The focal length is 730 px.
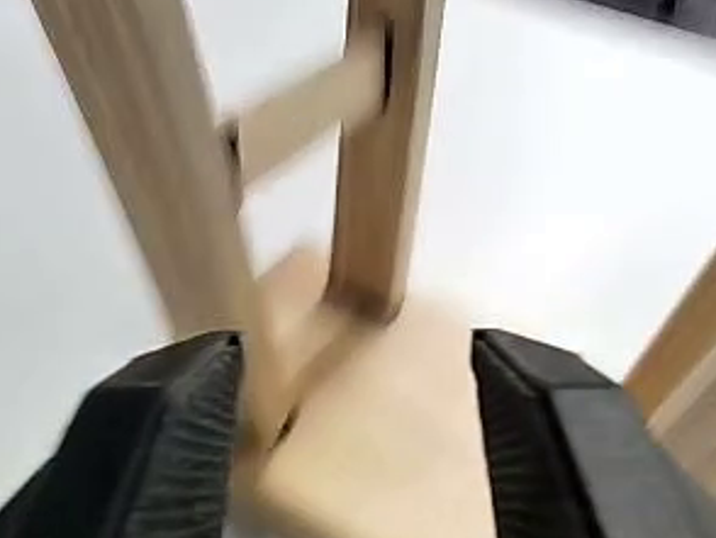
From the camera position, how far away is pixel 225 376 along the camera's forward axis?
3.40 inches

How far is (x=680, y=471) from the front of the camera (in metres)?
0.06

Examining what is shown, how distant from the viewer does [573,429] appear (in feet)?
0.22

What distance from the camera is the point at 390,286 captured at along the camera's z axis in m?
0.34

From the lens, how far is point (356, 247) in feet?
1.09
